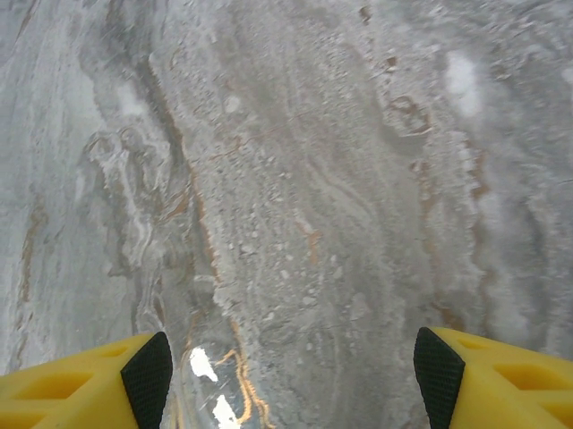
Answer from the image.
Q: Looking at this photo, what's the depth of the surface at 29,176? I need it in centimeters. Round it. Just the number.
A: 25
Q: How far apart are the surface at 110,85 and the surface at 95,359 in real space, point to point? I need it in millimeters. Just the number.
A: 220
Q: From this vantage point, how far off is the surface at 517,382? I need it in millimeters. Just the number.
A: 71
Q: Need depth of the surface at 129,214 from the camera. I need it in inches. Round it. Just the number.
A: 8
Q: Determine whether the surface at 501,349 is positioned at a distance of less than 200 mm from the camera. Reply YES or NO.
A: YES
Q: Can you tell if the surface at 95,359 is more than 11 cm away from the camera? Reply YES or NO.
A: NO
